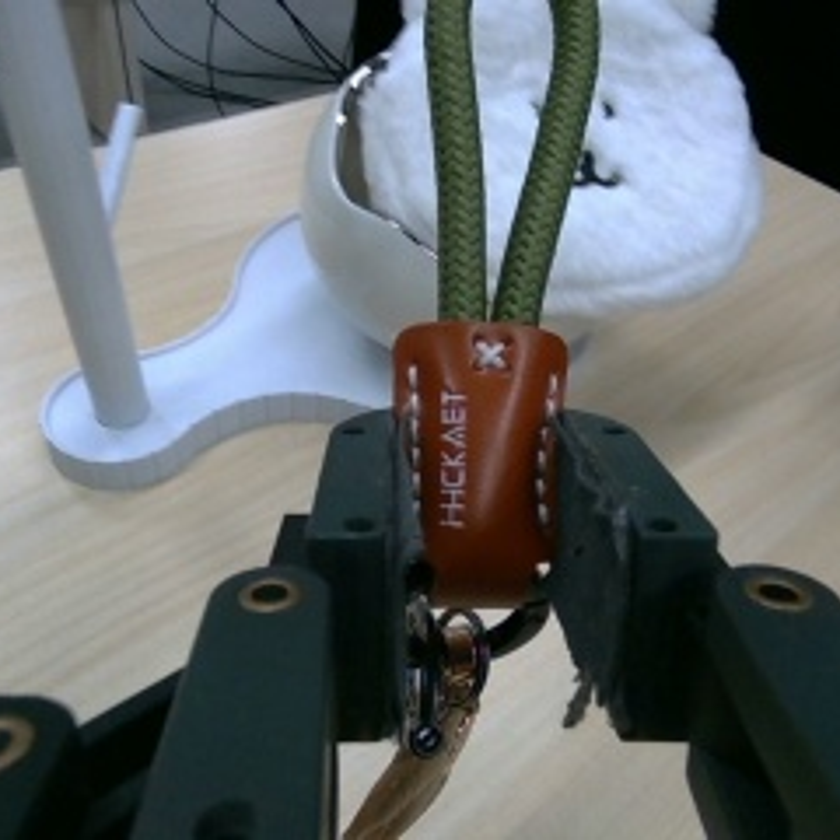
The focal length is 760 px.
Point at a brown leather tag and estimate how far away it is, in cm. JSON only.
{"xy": [481, 372], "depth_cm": 10.2}
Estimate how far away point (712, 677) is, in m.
0.074
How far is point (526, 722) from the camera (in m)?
0.234
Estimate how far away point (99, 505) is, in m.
0.272
